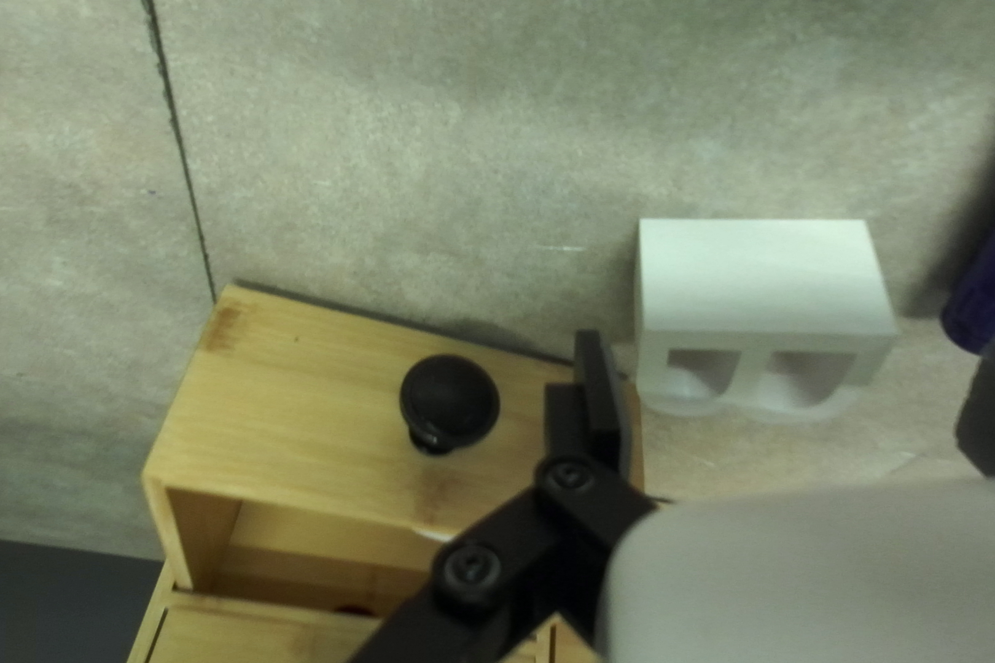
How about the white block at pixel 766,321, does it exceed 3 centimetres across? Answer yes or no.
yes
